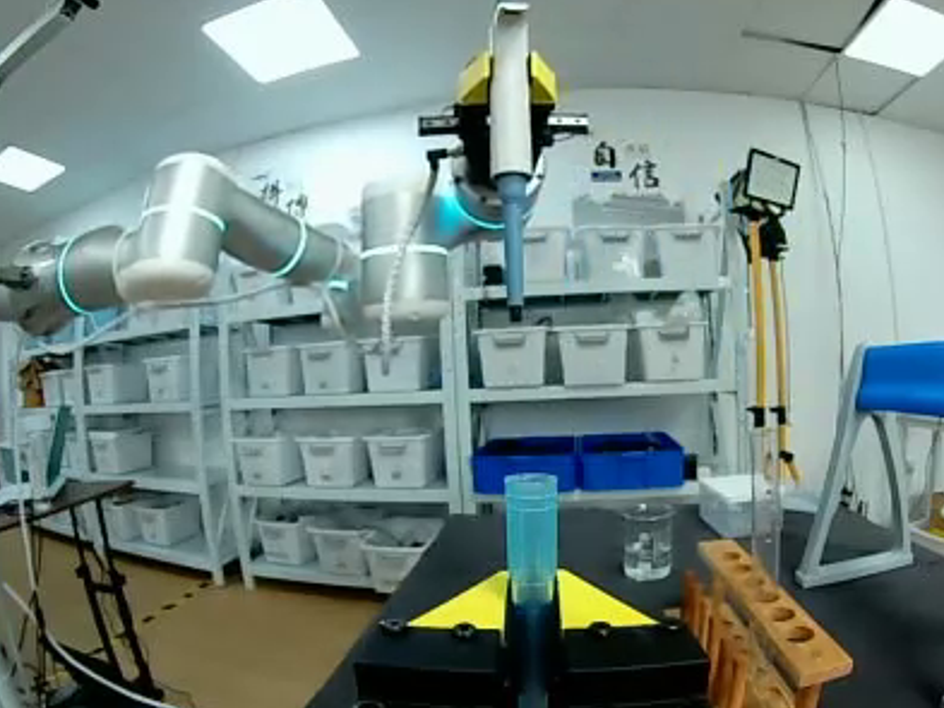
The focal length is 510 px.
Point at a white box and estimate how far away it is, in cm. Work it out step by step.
Position in the image: (512, 354)
Opposite edges: (481, 356), (544, 356)
Size in pixels = 544 − 481 = 63 px
Actual size ≈ 24.6 cm
Distance = focal length × actual size ÷ size in pixels = 510 × 24.6 ÷ 63 = 199.1 cm
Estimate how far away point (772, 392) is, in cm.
241.5
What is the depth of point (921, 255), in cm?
242.7
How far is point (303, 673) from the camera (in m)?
1.460
